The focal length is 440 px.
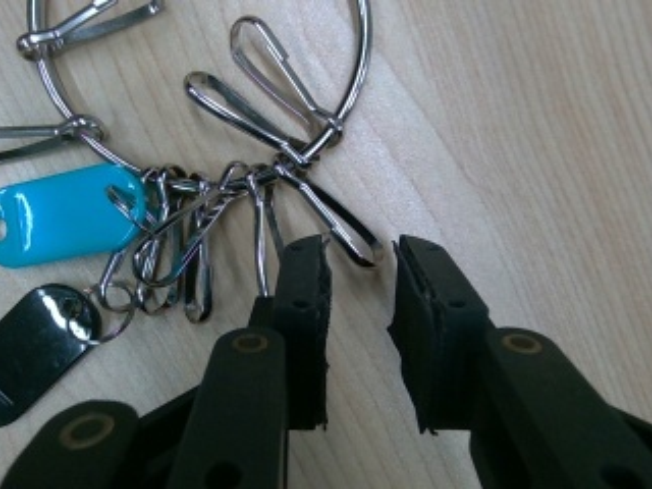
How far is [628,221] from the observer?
0.123 metres

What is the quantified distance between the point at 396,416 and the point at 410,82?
92 millimetres

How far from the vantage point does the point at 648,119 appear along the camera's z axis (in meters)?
0.121

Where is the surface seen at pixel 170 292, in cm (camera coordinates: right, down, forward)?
(-4.1, 1.3, 11.6)

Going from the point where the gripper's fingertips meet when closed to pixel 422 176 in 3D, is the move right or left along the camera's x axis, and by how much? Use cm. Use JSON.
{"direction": "right", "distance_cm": 1.8}

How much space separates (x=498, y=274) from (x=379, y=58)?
67mm

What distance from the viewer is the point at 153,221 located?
0.367 feet

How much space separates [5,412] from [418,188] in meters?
0.126

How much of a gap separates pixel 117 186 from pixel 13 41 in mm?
48

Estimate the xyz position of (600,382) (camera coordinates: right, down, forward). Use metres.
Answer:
(0.078, 0.039, 0.126)

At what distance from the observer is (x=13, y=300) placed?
0.117 m

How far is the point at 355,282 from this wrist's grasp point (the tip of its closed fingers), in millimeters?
8

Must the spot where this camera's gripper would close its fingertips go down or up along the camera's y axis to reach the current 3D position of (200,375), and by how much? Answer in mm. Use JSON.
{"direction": "down", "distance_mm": 27}

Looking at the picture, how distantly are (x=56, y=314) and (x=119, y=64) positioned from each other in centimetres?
6.8

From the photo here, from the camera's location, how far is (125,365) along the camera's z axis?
0.119m

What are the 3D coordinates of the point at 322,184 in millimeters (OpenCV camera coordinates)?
(-1, -16, 118)

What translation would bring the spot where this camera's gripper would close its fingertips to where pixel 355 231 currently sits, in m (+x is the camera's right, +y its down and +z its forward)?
(0.000, -0.012, 0.007)

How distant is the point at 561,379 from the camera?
6.1cm

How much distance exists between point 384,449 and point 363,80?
3.98 inches

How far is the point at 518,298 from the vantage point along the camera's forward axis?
0.123 m

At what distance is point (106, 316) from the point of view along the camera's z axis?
0.386 feet

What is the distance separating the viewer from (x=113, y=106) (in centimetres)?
11.5
